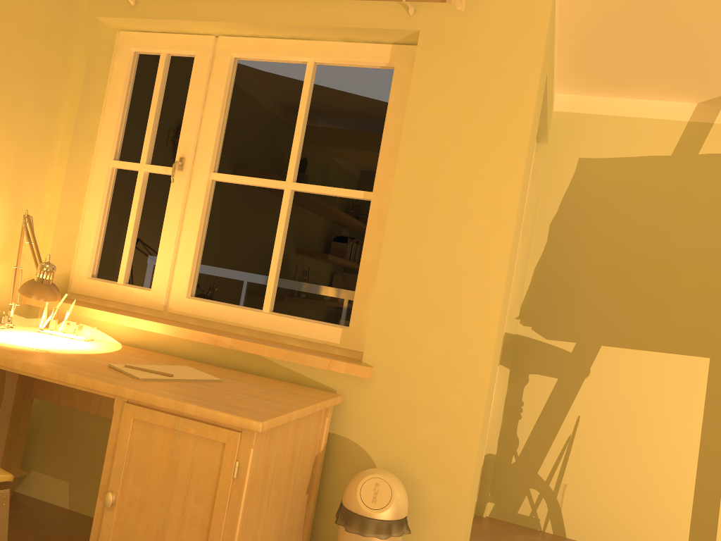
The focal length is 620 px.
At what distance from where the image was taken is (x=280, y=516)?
1974 millimetres

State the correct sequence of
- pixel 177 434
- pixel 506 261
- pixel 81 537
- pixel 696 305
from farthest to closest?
pixel 696 305, pixel 81 537, pixel 506 261, pixel 177 434

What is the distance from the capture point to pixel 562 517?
335cm

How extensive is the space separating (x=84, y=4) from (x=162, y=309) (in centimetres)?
140

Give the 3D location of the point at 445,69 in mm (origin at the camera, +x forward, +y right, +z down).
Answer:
(2294, 312, -739)

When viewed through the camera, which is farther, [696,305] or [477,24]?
[696,305]

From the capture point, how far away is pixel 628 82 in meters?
3.21

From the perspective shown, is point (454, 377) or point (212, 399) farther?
point (454, 377)

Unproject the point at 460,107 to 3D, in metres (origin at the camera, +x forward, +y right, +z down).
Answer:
(2.27, 0.36, -0.59)

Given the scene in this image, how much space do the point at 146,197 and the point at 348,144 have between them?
3.17 feet

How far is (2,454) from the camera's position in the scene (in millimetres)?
2519

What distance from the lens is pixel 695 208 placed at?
129 inches

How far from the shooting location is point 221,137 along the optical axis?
8.91ft

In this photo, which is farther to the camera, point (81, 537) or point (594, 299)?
point (594, 299)

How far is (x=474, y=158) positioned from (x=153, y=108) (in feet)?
4.91

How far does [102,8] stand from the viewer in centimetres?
277

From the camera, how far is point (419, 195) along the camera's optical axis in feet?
7.48

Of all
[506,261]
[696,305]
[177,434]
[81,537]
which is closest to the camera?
[177,434]

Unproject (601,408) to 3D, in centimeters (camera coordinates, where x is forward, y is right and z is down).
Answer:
(334, 129, 74)

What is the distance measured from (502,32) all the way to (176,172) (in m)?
1.47

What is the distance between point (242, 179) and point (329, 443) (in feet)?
3.77

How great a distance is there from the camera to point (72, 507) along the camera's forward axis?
102 inches

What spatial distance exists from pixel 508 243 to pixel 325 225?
76 centimetres
